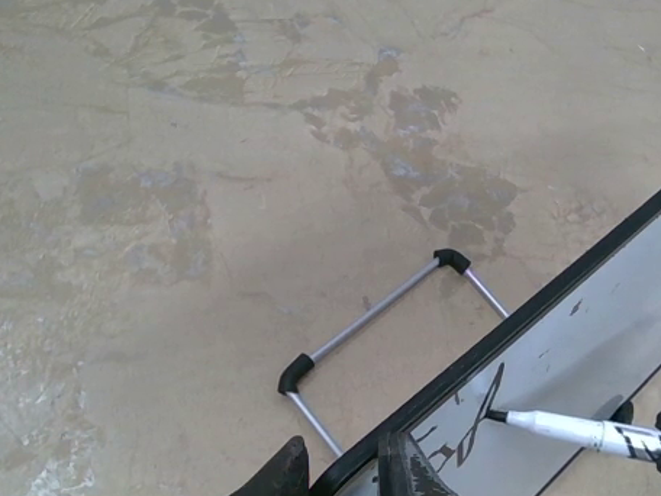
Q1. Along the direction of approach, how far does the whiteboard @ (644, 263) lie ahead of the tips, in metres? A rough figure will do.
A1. ~0.09 m

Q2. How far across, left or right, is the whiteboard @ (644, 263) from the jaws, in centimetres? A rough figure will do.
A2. 10 cm to the right

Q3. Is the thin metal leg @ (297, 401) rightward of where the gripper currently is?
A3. No

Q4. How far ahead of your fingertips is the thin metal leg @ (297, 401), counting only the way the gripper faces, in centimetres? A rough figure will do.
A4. ~13 cm

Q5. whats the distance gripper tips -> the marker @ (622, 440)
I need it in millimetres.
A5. ~88 mm

